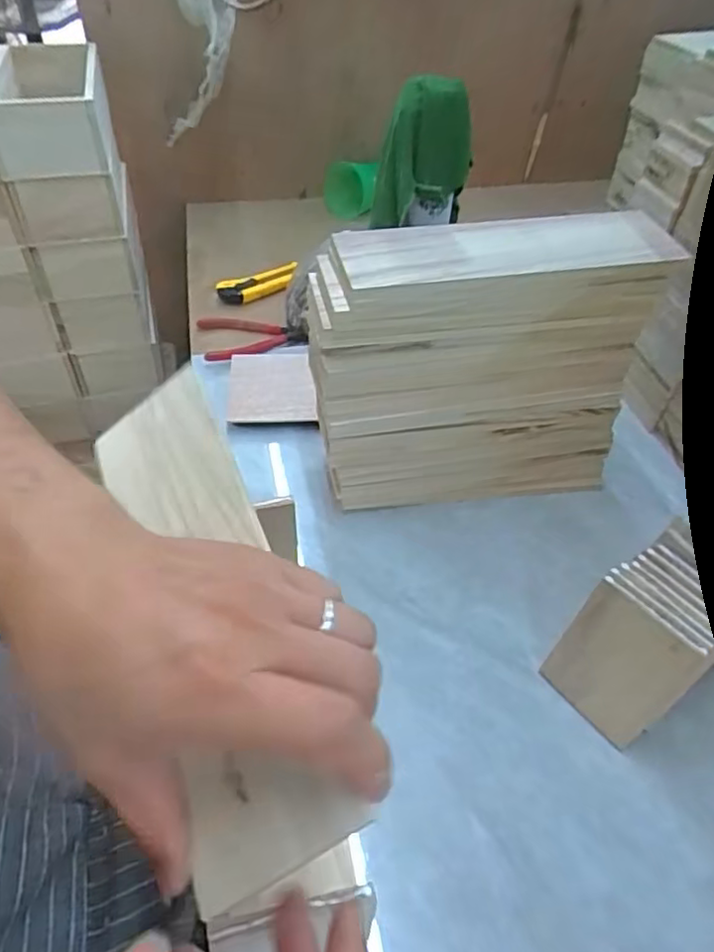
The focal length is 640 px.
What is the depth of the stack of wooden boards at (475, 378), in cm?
52.8
